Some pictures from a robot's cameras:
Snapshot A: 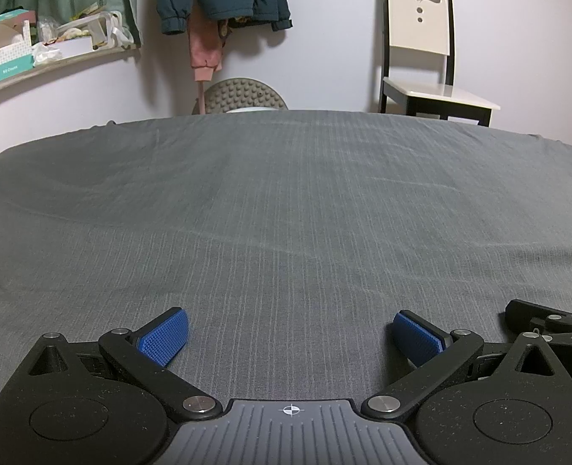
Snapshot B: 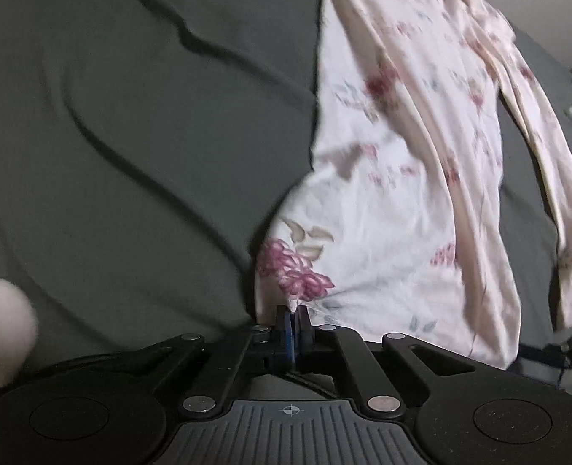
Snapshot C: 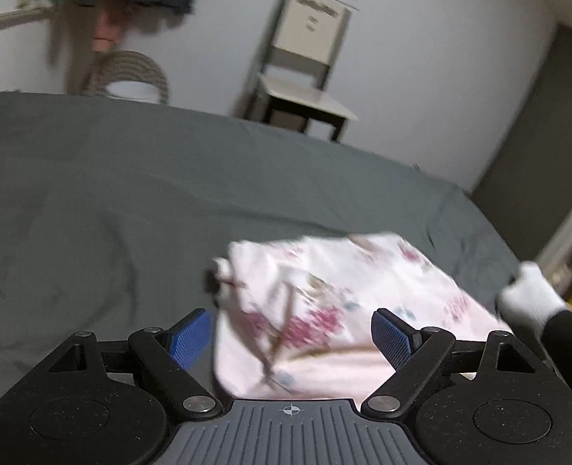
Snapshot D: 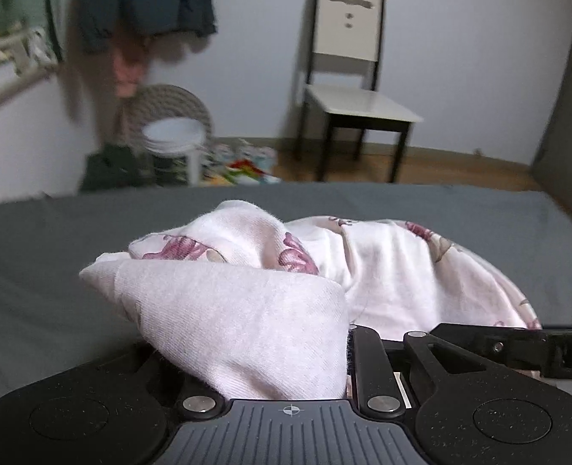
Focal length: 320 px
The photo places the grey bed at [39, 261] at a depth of 1.0 feet.
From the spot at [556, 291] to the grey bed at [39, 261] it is 2.4 feet.
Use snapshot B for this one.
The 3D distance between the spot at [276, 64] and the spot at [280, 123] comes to 0.2 feet.
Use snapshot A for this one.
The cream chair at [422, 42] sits 4.7 feet from the camera.
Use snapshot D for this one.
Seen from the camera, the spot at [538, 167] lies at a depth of 6.6 feet.
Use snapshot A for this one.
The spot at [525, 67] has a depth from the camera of 4.9 feet.
